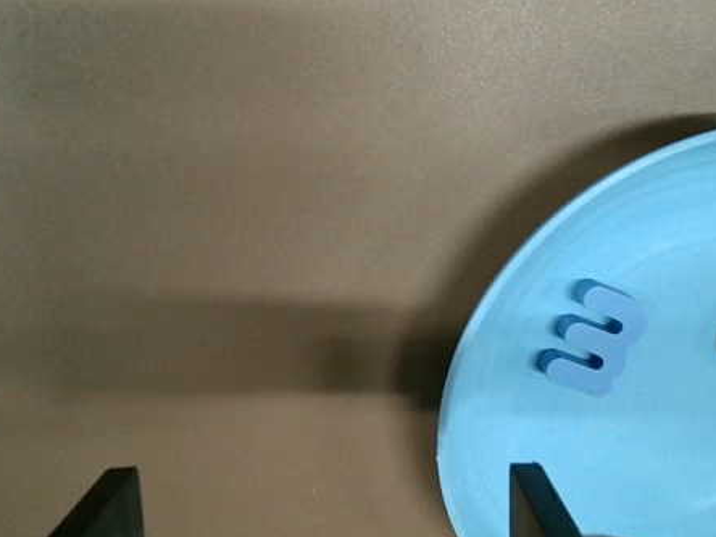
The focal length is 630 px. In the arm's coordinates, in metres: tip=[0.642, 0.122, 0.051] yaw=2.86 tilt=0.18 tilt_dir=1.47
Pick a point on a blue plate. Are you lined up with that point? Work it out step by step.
Blue plate: at (689, 389)
Spot straight below the gripper: (329, 374)
Gap right in the image ~ 0.128 m
Gap up in the image ~ -0.010 m
Image right, in the arm's axes = (cos(yaw), sin(yaw)) = (cos(2.86), sin(2.86)) = (-0.961, 0.278)
Image up, in the arm's axes = (-sin(yaw), cos(yaw)) = (-0.278, -0.961)
Move = gap right * image right + gap up * image up = 0.128 * (-0.961, 0.278) + (-0.010) * (-0.278, -0.961) = (-0.120, 0.045) m
Goal = tip + move = (0.642, 0.122) + (-0.120, 0.045) = (0.522, 0.167) m
Distance to move = sqrt((-0.120)**2 + 0.045**2) = 0.128 m
Lined up (within 0.02 m)? 0.128 >= 0.02, so no
